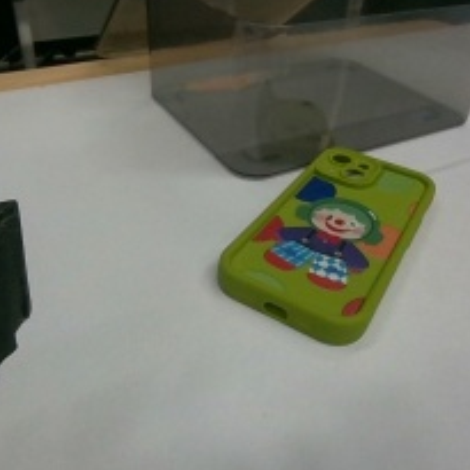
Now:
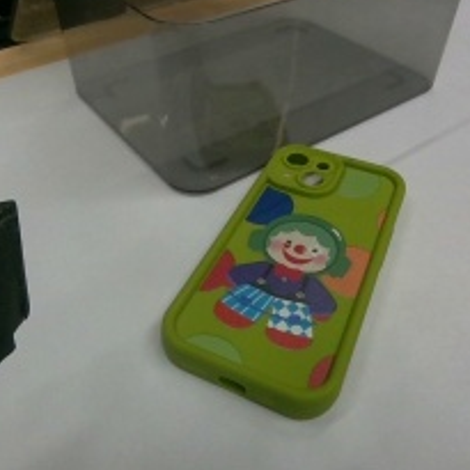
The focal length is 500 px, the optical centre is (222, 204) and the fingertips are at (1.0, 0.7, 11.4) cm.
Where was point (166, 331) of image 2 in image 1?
[222, 265]
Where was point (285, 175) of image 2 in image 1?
[330, 169]
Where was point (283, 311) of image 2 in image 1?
[322, 262]
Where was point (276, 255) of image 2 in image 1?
[319, 224]
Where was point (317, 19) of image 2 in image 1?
[364, 62]
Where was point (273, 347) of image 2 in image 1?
[313, 286]
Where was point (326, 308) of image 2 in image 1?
[360, 265]
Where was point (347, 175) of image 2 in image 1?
[384, 175]
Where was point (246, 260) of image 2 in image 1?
[293, 224]
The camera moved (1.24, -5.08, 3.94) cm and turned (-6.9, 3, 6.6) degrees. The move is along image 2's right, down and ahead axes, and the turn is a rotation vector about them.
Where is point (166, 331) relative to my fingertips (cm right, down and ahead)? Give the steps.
Match in image 1: (222, 265)
Lens distortion: small
Corrected for the turn = (222, 265) rotated by (6.9, -3, -6.6) degrees = (199, 206)
Disparity in y = 206 - 331 = -125 px
Pixels from centre = 206 - 204 = 2 px
Depth = (focal length * move down - pixels from centre * move ahead) / disparity = (500 * (-5.08) - 2 * 3.94) / (-125) = (-2540 - 7.88) / (-125) = -2547.88 / (-125) = 20.4 cm
Right of the camera = (x - centre x) * depth / focal length = (166 - 222) * 20.4 / 500 = -2.3 cm
Down from the camera = (y - centre y) * depth / focal length = (331 - 204) * 20.4 / 500 = 5.2 cm
Offset = (right, down, depth) - fingertips = (-2.3, 5.2, 20.4) - (1.0, 0.7, 11.4) = (-3.3, 4.5, 9.0) cm
Between the fingers? no
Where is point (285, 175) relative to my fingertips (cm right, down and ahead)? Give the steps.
Match in image 1: (330, 169)
Lens distortion: small
Corrected for the turn = (330, 169) rotated by (6.9, -3, -6.6) degrees = (296, 98)
Disparity in y = 98 - 175 = -77 px
Pixels from centre = 98 - 204 = -106 px
Depth = (focal length * move down - pixels from centre * move ahead) / disparity = (500 * (-5.08) - (-106) * 3.94) / (-77) = (-2540 - (-417.64)) / (-77) = -2122.36 / (-77) = 27.6 cm
Right of the camera = (x - centre x) * depth / focal length = (285 - 222) * 27.6 / 500 = 3.5 cm
Down from the camera = (y - centre y) * depth / focal length = (175 - 204) * 27.6 / 500 = -1.6 cm
Offset = (right, down, depth) - fingertips = (3.5, -1.6, 27.6) - (1.0, 0.7, 11.4) = (2.5, -2.3, 16.2) cm
Between the fingers? no
